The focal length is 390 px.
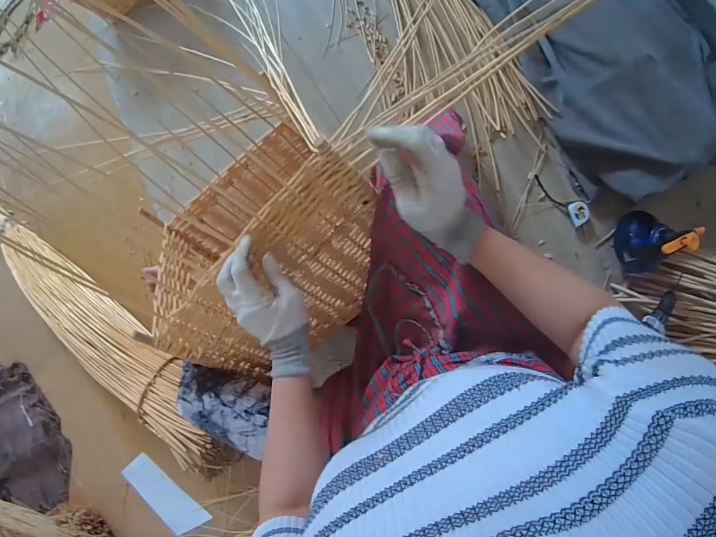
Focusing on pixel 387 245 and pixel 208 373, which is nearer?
pixel 387 245

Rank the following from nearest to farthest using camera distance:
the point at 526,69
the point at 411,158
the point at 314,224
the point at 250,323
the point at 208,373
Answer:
1. the point at 411,158
2. the point at 250,323
3. the point at 314,224
4. the point at 208,373
5. the point at 526,69

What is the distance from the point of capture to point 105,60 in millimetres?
1124

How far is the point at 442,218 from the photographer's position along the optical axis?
1.318ft

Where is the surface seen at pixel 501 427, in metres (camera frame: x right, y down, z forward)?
(0.103, 0.109, 0.240)

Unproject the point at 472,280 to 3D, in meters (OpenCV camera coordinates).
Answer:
(0.150, 0.015, 0.488)

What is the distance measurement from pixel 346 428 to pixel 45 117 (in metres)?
1.613

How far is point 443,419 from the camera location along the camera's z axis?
281 mm

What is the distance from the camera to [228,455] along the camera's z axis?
943 mm

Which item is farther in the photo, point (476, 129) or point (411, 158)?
point (476, 129)

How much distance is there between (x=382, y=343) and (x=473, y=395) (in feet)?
1.263

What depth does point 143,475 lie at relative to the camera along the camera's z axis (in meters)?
1.104

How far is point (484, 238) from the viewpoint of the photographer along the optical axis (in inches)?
16.27

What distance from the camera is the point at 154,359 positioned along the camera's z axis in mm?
921

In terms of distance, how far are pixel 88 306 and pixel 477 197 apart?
112.0 centimetres

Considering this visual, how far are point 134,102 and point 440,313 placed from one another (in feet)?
4.053

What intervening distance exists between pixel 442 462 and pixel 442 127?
61.2 centimetres

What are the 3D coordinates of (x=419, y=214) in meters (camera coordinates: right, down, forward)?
(0.066, -0.057, 0.408)

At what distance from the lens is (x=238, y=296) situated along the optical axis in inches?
17.79

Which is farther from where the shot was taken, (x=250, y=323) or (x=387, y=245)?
(x=387, y=245)

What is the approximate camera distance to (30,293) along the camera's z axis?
1002 millimetres

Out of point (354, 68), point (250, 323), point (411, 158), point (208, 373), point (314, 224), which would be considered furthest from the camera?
point (354, 68)

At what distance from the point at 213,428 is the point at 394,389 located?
0.317 metres
